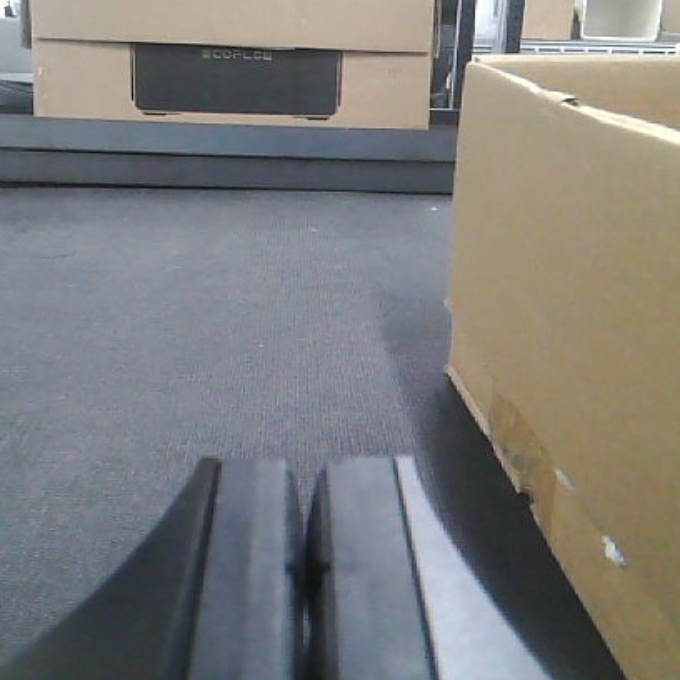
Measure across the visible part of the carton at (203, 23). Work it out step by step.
True span ≈ 44.6 cm
Opposite edges: (32, 17), (433, 33)
Span in pixels = sqrt((433 - 32)^2 + (33 - 17)^2) = 401 px
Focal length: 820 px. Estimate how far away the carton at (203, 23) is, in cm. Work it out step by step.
Depth = focal length * true span / span in pixels = 820 * 44.6 / 401 = 91.2 cm
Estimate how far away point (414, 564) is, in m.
0.080
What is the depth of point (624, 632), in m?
0.288
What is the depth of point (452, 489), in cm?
40.0
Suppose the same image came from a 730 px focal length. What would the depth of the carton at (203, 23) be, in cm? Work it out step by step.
Depth = focal length * true span / span in pixels = 730 * 44.6 / 401 = 81.2 cm
